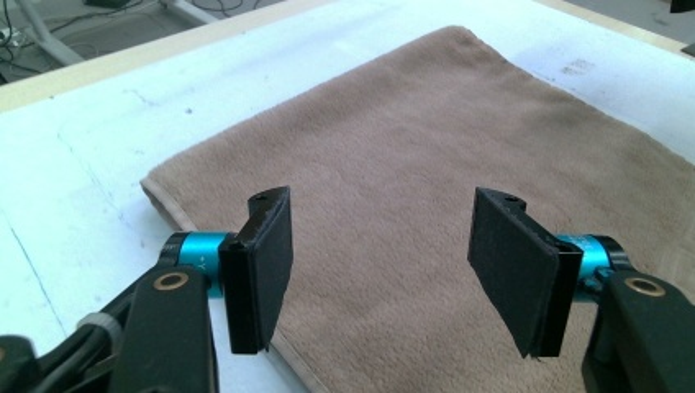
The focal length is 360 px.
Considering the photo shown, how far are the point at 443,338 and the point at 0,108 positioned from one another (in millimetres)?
405

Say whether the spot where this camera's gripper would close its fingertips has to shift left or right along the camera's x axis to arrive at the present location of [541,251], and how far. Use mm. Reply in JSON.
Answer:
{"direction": "right", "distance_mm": 30}

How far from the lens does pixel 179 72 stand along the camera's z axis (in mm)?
351

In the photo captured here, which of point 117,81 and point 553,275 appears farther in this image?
point 117,81

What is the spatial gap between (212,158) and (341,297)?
126 millimetres

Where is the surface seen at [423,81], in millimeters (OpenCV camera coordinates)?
(70, -106, 327)

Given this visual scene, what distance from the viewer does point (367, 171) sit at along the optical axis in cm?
26.3

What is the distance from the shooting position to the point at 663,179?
285mm

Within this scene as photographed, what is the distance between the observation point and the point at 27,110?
0.30 m

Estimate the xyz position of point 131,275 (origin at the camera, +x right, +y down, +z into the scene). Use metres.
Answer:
(-0.129, 0.047, 0.211)

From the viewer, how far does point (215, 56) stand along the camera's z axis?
37.6 cm

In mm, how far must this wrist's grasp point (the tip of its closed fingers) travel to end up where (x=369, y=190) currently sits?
139

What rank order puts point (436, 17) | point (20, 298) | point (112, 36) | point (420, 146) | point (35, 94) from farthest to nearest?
point (112, 36)
point (436, 17)
point (35, 94)
point (420, 146)
point (20, 298)

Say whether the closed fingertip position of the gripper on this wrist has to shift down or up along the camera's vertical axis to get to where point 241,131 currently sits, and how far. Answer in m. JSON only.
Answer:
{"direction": "up", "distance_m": 0.054}

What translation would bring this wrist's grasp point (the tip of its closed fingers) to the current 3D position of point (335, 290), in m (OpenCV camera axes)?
(-0.017, 0.047, 0.093)

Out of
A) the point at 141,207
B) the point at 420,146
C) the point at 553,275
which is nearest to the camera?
the point at 553,275

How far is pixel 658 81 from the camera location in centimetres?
39.9

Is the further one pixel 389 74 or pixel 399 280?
pixel 389 74

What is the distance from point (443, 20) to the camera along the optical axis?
0.47 meters

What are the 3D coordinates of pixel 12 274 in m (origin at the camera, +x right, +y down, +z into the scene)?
(-0.197, 0.046, 0.207)

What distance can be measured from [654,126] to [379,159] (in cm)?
28.7

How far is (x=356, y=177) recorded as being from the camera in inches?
10.14

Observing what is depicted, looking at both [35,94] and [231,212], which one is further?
[35,94]

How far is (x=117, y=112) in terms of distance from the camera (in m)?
0.31

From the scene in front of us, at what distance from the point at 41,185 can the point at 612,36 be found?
638mm

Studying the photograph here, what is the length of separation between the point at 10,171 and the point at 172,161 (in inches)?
5.22

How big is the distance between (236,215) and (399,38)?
1.041 ft
